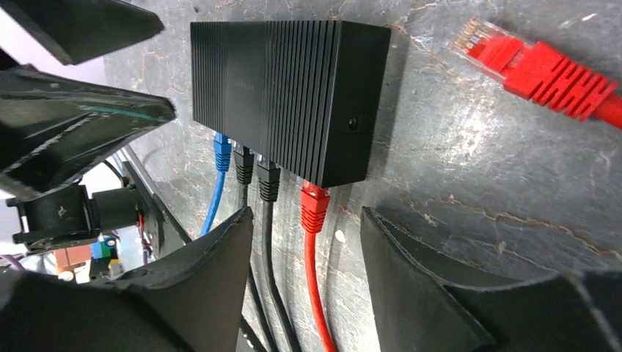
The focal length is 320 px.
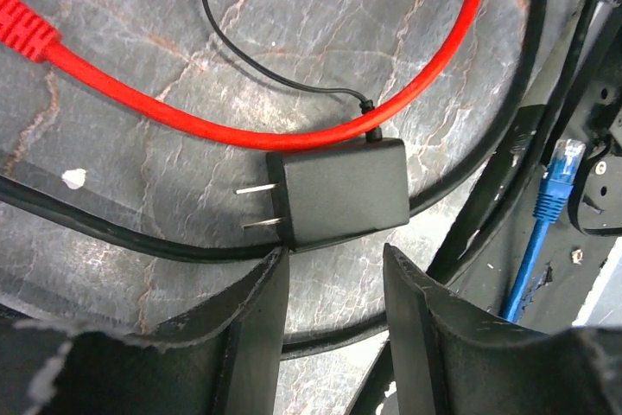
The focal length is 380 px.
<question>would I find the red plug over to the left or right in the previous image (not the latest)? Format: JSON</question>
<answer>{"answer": "right"}</answer>
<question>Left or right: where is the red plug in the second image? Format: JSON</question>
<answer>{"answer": "left"}</answer>
